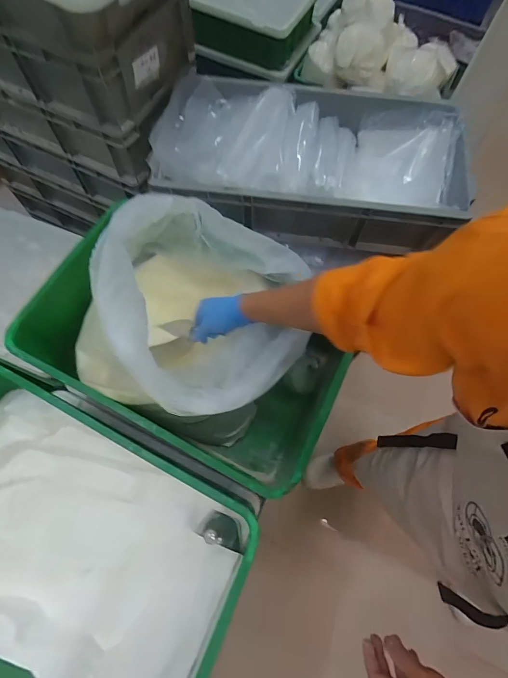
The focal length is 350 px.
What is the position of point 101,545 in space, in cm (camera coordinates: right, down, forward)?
(-32.0, 43.3, 73.3)

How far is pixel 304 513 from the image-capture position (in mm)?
1187

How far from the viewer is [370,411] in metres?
1.127

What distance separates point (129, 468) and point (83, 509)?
0.119m

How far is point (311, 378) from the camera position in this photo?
0.848 m

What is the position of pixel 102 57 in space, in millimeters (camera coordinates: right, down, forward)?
(-281, -523, 647)

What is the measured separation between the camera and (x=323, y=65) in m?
1.303

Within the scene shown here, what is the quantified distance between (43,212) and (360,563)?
5.468 ft

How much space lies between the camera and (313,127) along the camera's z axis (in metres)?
0.780

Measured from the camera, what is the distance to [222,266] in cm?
67.6

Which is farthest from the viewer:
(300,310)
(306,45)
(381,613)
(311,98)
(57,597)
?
(306,45)

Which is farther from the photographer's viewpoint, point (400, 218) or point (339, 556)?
point (339, 556)

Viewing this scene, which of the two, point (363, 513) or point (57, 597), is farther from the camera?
point (363, 513)

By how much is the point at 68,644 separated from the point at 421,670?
1.980ft

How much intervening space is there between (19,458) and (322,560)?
94.4 cm

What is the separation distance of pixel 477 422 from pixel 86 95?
0.867 metres

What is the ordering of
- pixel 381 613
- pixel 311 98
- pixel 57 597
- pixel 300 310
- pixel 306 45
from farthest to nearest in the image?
pixel 306 45, pixel 381 613, pixel 311 98, pixel 57 597, pixel 300 310

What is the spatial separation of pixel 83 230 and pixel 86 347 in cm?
77.9

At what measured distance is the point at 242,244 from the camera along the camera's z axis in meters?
0.646

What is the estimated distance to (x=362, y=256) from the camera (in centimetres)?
79.1

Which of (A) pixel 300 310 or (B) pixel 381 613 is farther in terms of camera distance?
(B) pixel 381 613

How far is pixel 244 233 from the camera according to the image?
640 millimetres

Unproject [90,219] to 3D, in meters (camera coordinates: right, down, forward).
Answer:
(-0.552, -0.404, 1.176)
